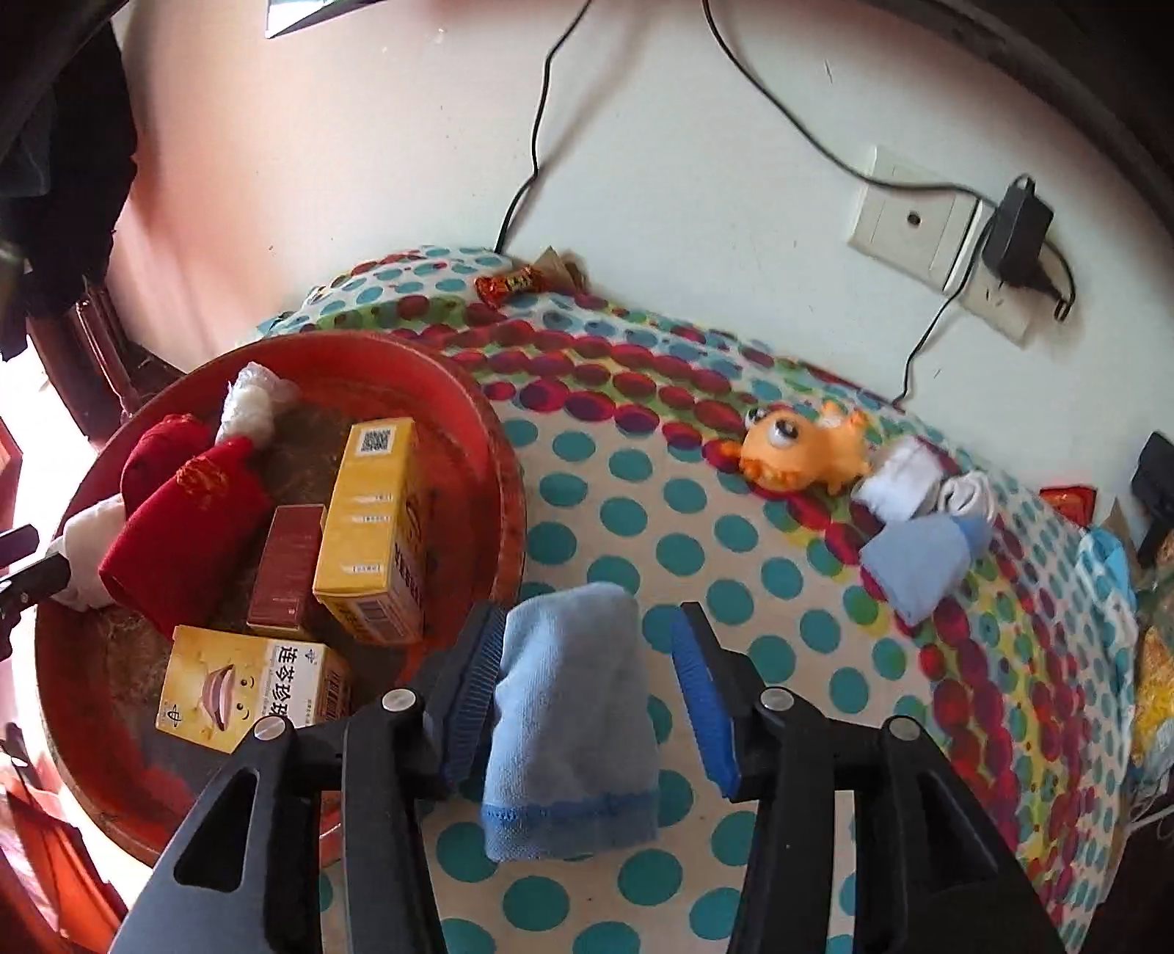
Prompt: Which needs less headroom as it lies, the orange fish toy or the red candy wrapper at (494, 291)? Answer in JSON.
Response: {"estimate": "red candy wrapper"}

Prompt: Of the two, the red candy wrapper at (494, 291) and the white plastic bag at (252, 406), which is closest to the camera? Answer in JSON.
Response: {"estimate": "white plastic bag"}

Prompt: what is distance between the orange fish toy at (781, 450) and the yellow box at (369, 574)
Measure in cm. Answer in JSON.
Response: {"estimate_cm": 19.4}

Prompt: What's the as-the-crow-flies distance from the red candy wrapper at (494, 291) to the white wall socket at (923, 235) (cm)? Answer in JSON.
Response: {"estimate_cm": 33.6}

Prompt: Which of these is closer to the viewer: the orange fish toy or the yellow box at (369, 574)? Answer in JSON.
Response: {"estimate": "yellow box"}

